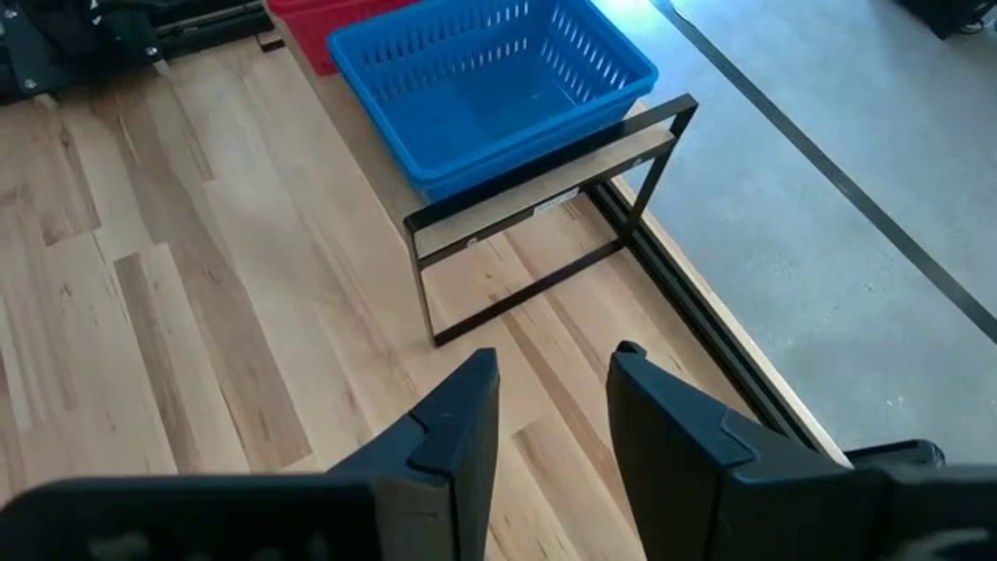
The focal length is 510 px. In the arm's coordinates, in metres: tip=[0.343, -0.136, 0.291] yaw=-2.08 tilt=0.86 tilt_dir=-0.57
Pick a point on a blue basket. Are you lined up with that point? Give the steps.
Blue basket: pixel (489, 78)
Spot straight below the gripper: (498, 503)
Gap right in the image ≈ -0.017 m
Gap up in the image ≈ 0.258 m
Image right, in the arm's axes = (cos(yaw), sin(yaw)) = (cos(-2.08), sin(-2.08)) = (-0.487, -0.873)
Image up, in the arm's axes = (-sin(yaw), cos(yaw)) = (0.873, -0.487)
Move = gap right × image right + gap up × image up = -0.017 × (-0.487, -0.873) + 0.258 × (0.873, -0.487) = (0.234, -0.111) m
Target = tip + move = (0.343, -0.136) + (0.234, -0.111) = (0.577, -0.247) m
Distance to move = √(0.234² + (-0.111)²) = 0.259 m
Lined up (within 0.02 m)? 0.259 ≥ 0.02, so no
